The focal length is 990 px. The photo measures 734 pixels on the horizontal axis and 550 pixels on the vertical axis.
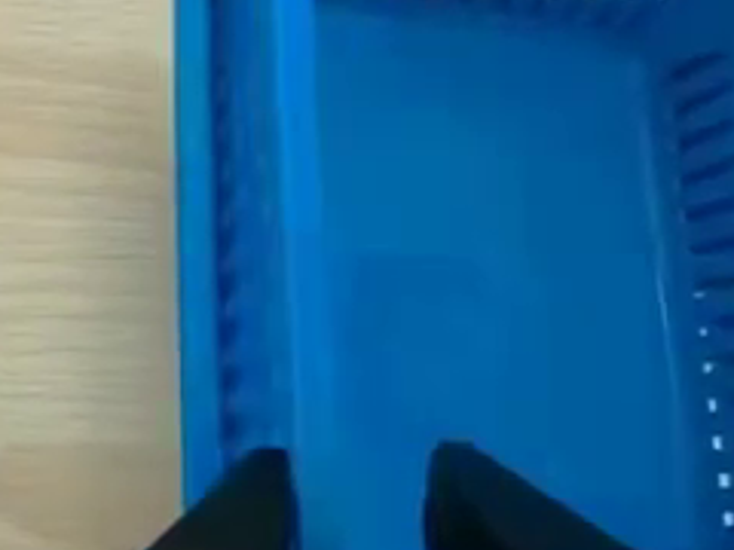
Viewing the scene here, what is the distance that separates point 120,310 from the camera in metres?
0.20

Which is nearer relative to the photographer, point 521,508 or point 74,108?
point 521,508

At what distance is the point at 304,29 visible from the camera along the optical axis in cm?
12.1

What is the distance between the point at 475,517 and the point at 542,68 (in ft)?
0.48

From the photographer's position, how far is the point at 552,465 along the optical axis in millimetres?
191

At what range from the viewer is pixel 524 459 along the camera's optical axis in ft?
0.62

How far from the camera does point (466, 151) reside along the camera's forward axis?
202 millimetres

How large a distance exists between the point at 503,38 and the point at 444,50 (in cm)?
1.4

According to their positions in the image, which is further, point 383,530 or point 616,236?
point 616,236

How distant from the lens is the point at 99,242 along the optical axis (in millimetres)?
206

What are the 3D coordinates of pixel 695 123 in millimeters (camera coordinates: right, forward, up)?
(67, 215, 31)

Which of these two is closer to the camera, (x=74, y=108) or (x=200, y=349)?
(x=200, y=349)

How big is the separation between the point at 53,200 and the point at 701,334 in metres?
0.14

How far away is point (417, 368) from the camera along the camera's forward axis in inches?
7.27

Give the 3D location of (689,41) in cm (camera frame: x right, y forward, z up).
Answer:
(6.6, 21.6, 4.8)

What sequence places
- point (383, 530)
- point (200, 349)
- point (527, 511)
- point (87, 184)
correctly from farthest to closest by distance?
point (87, 184) → point (383, 530) → point (200, 349) → point (527, 511)

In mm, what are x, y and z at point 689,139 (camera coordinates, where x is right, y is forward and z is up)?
(66, 216, 28)

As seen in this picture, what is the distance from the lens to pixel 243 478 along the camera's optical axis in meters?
0.09

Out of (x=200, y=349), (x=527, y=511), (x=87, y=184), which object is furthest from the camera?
(x=87, y=184)

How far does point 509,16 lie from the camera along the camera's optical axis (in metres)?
0.21

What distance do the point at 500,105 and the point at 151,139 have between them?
74mm

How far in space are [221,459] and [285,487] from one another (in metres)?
0.05

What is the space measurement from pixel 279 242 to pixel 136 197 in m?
0.11
